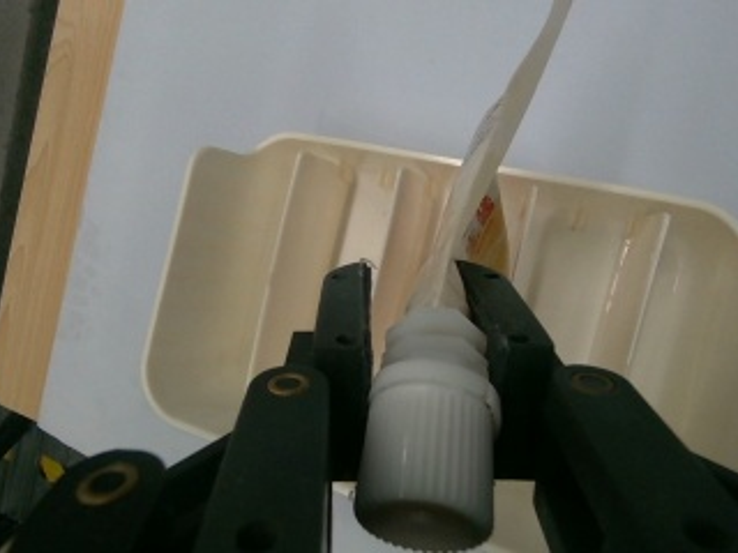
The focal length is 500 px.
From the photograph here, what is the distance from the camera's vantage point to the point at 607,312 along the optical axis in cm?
24.6

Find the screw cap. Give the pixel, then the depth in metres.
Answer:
(427, 459), 0.071 metres

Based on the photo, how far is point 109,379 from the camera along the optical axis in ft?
1.125

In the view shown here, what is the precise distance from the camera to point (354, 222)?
0.940 ft

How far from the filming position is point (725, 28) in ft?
0.781

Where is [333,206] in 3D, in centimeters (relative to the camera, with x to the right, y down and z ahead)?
(-2.0, -3.8, 27.3)

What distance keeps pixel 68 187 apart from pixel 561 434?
412mm

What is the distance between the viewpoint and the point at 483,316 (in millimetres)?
91

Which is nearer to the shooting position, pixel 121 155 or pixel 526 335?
pixel 526 335

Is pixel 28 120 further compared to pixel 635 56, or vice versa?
pixel 28 120

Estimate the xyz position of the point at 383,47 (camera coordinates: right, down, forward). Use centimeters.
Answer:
(0.8, -13.2, 28.7)

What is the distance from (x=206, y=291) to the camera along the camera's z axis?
0.800 ft

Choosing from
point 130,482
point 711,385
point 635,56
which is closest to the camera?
point 130,482

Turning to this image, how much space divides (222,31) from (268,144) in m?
0.121

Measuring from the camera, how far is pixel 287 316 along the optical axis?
0.844 ft

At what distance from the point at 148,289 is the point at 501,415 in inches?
12.04

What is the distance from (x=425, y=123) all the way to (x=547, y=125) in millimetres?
65

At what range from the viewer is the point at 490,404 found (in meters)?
0.079

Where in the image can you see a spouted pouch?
[471, 217]
